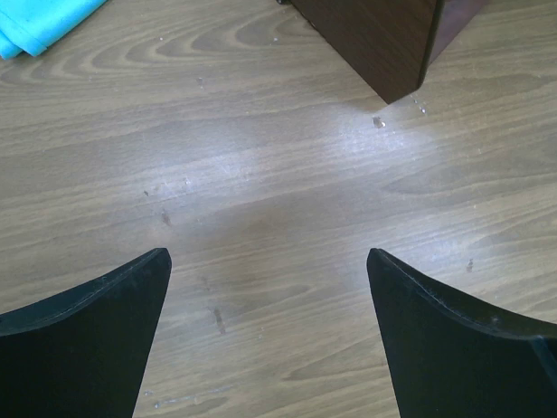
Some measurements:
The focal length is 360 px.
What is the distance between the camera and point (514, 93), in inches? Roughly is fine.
12 in

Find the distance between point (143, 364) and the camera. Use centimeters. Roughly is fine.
12 cm

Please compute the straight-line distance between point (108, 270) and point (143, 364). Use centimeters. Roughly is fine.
18 cm

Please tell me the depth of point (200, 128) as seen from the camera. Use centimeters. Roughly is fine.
28 cm

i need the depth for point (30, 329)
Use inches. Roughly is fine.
3 in

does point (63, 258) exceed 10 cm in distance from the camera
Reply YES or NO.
YES

